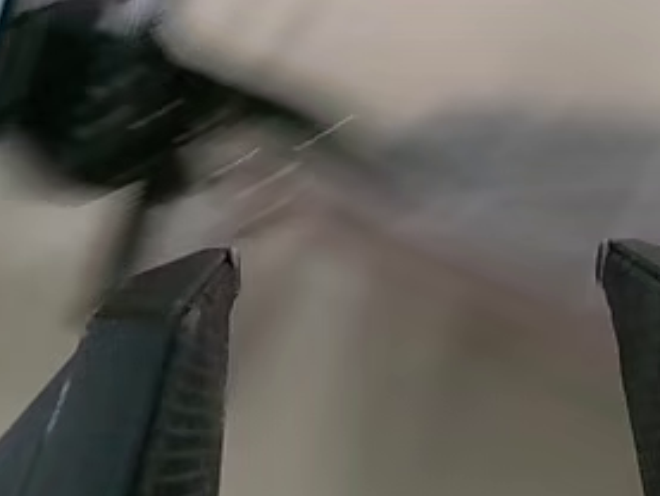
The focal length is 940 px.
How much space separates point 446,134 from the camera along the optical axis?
0.912ft

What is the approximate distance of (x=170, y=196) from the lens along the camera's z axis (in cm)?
27.2

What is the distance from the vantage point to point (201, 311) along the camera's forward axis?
82 mm

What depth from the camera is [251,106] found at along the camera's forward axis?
266 mm

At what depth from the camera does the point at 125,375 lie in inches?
2.79

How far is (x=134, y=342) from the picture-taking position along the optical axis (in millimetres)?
74

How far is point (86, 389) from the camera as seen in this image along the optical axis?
7.0 cm

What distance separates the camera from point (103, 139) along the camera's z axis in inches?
9.17

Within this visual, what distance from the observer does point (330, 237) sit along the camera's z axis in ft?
0.839
